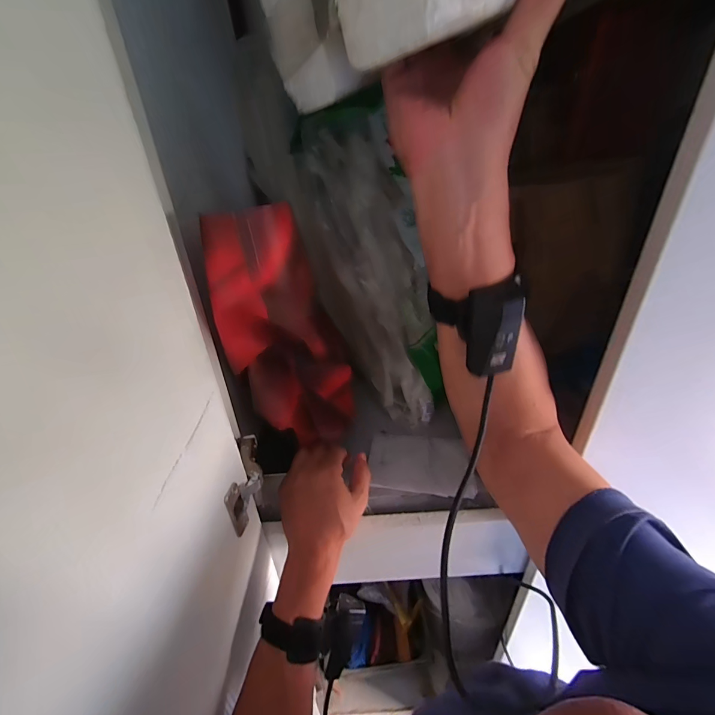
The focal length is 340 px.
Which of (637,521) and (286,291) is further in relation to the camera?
(286,291)

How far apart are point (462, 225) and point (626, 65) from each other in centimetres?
58.2

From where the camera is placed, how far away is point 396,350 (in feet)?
1.814

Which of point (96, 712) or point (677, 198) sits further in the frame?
point (677, 198)

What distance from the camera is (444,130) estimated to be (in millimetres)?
217

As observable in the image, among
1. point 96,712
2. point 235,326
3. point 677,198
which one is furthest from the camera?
point 235,326

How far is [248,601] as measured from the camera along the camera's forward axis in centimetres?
37.9

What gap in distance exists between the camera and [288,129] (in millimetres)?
538

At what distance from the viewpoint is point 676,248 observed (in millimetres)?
861

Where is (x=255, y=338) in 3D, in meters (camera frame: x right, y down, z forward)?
(-0.108, -0.020, 0.362)

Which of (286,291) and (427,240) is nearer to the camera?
(427,240)

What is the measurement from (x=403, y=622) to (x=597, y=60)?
128.8 cm

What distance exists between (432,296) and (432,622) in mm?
1023

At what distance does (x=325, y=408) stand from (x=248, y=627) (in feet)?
0.843

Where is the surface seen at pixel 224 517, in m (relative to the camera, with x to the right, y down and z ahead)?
(-0.122, 0.147, 0.314)

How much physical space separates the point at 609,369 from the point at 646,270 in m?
0.087

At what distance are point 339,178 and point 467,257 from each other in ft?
1.397

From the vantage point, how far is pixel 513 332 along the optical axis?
0.235 m

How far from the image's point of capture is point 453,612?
0.897 m

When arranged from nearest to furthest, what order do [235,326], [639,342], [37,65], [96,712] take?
[96,712] < [235,326] < [37,65] < [639,342]

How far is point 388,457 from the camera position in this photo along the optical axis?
514 mm

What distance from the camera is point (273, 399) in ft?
1.343

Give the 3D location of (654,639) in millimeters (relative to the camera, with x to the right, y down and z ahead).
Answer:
(164, 155, 189)
